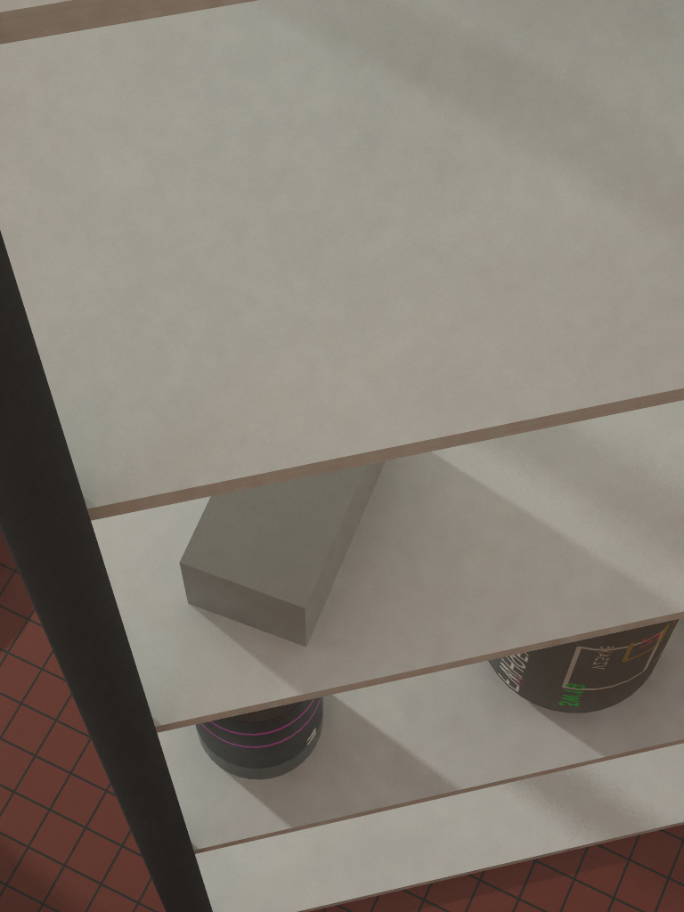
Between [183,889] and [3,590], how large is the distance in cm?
25.3

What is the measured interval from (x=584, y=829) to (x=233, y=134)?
1.555 ft

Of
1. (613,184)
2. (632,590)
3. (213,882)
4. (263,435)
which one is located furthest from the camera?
(213,882)

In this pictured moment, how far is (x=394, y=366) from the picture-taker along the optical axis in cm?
36.5

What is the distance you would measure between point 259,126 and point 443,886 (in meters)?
0.467

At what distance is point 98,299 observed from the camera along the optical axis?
373 millimetres

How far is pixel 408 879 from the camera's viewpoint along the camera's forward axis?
0.758 m

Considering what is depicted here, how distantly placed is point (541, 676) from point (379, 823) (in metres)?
0.193

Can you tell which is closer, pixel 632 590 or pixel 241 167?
pixel 241 167

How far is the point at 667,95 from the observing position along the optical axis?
0.401 m

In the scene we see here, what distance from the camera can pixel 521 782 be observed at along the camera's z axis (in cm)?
77.9

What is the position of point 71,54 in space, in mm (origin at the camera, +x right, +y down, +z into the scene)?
(-68, -100, 406)

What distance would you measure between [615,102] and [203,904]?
40.3 cm

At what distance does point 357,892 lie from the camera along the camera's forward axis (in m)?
0.755

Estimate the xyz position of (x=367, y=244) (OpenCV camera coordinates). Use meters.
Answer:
(0.006, -0.050, 0.381)

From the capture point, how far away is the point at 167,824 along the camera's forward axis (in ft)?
1.791

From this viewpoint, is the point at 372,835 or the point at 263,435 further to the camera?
the point at 372,835

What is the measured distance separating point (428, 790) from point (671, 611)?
16.4 cm

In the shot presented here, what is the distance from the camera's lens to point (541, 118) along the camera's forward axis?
1.305ft

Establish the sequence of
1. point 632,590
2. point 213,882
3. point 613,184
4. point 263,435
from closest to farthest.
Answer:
1. point 263,435
2. point 613,184
3. point 632,590
4. point 213,882

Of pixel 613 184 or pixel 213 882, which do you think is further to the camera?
pixel 213 882

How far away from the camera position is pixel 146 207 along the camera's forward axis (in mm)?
385

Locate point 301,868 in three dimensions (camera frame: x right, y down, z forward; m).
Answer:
(-0.019, 0.193, 0.760)
